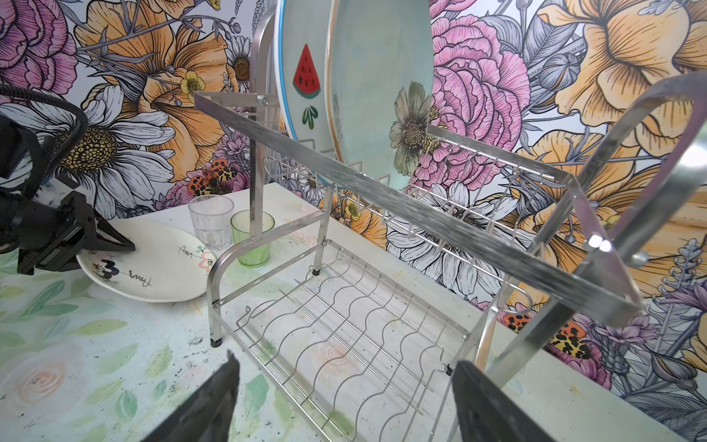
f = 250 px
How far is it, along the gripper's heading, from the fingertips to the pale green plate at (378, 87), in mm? 211 millimeters
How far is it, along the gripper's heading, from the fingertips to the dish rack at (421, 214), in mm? 52 millimeters
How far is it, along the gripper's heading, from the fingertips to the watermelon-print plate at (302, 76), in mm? 171 millimeters
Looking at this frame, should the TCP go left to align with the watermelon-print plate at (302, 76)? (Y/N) Y
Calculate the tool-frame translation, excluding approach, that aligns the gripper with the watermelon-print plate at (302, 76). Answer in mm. left 33 millimeters, then up 104 millimeters
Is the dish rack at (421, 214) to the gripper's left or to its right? right
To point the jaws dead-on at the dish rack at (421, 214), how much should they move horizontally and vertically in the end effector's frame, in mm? right 39 millimeters, then up 40 millimeters
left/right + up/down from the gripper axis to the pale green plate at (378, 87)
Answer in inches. right 1.4 inches, then up 3.9 inches
